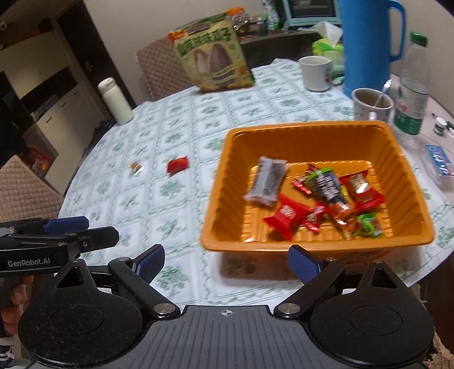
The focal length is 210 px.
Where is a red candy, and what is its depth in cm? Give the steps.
Pixel: (178, 164)
Endpoints: (166, 169), (187, 160)
Apparent size = √((187 − 166)² + (169 − 160)²) = 23 px
Actual size ≈ 4.6 cm
Depth = focal length × actual size / apparent size = 210 × 4.6 / 23 = 42.0 cm
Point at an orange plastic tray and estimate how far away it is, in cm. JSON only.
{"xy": [350, 148], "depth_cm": 30.0}
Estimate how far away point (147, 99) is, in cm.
146.2
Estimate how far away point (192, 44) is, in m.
0.489
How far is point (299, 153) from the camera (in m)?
0.333
